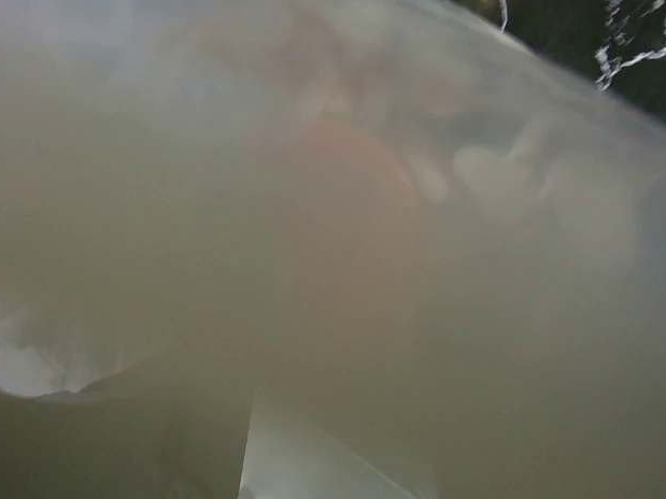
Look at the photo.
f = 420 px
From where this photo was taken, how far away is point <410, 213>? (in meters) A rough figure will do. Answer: Approximately 0.19 meters.
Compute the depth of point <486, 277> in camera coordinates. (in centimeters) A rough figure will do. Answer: 18 centimeters.
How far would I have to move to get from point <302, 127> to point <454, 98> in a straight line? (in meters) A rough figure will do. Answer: It comes to 0.07 meters.
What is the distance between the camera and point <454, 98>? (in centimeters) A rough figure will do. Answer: Somewhere near 20 centimeters.
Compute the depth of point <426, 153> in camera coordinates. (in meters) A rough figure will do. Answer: 0.20 meters.
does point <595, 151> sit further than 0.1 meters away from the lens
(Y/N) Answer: Y
